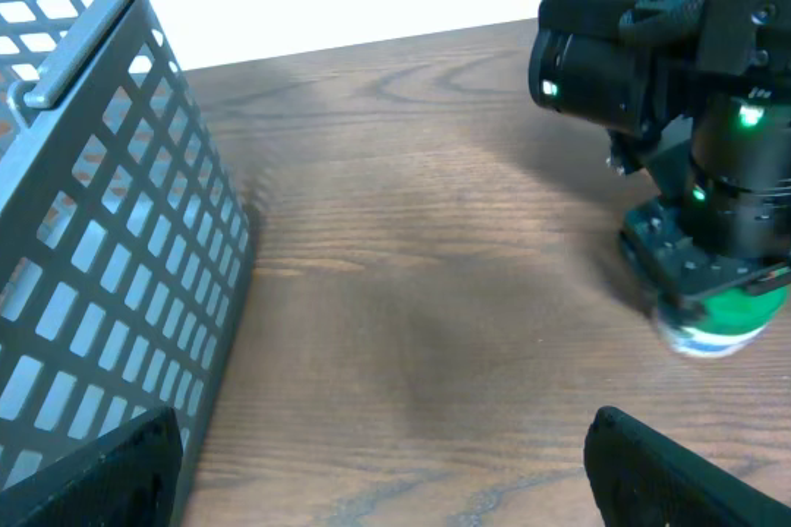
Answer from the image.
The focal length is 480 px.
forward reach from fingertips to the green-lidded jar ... 0.170 meters
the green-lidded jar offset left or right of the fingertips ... 0.218 meters to the right
